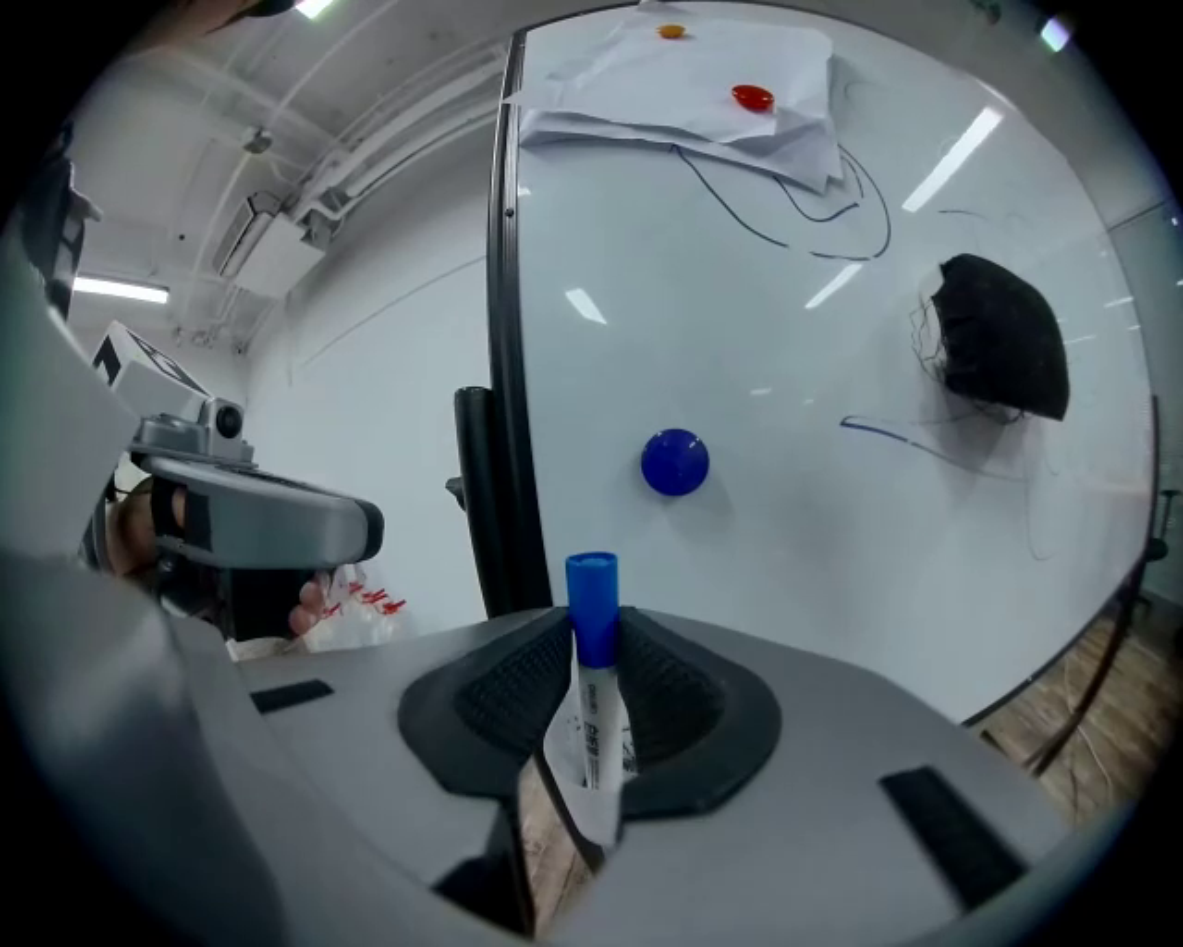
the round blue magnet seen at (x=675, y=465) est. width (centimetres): 3.0
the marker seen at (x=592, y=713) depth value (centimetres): 9.3
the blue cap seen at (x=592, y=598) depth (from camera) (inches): 3.9
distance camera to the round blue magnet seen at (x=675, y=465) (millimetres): 117
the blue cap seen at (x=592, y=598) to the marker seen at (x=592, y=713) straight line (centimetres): 5.2
